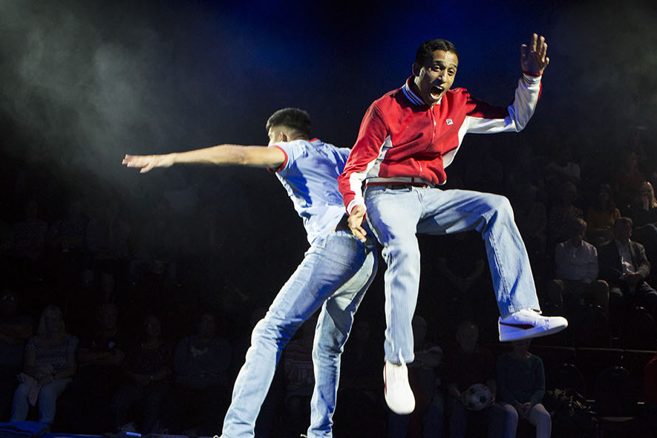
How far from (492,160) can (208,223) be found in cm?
277

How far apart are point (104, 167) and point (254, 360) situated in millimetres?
4398

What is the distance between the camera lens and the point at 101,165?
7371 mm

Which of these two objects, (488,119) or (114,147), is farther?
(114,147)

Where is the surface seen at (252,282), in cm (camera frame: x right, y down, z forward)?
(-66, 55, 636)

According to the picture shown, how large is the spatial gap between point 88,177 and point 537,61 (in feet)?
16.9

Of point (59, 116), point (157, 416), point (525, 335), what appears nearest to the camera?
point (525, 335)

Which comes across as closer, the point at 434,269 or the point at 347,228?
the point at 347,228

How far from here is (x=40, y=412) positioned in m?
5.06

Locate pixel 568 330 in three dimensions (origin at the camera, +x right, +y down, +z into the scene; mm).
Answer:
(1953, 908, 5827)

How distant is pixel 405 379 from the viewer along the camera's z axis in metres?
3.27

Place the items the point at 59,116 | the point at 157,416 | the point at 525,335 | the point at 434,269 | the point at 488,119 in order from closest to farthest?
the point at 525,335, the point at 488,119, the point at 157,416, the point at 434,269, the point at 59,116

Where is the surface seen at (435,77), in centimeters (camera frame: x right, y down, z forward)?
(51, -66, 350)

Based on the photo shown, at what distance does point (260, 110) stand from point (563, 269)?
3.56 metres

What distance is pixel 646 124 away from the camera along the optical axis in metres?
9.29

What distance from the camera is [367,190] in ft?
11.4

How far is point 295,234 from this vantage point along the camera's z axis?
6.90m

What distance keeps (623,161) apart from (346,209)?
5863mm

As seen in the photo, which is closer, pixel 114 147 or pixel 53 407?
pixel 53 407

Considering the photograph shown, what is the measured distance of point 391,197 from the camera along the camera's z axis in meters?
3.42

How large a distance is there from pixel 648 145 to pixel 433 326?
5.11 meters

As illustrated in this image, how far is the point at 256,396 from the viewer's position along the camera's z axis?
3.49m

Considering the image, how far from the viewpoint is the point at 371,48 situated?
7.92 metres
